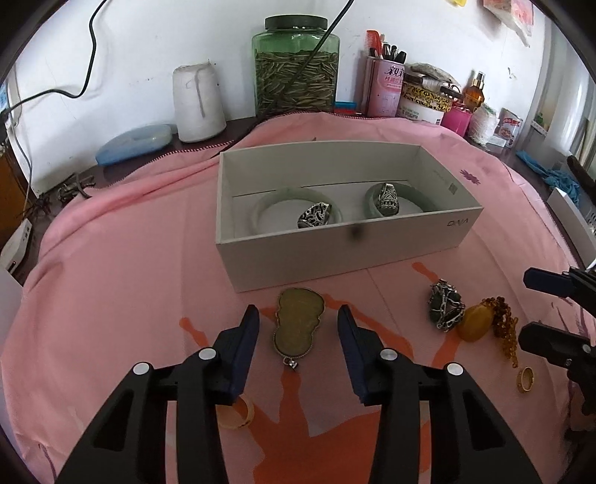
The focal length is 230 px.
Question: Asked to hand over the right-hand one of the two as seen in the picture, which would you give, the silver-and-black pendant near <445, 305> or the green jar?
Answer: the silver-and-black pendant

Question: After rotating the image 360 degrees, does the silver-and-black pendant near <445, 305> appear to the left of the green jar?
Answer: no

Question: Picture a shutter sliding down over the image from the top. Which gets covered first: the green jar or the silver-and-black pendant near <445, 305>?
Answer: the green jar

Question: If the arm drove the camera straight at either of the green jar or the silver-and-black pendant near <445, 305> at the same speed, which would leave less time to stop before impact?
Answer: the silver-and-black pendant

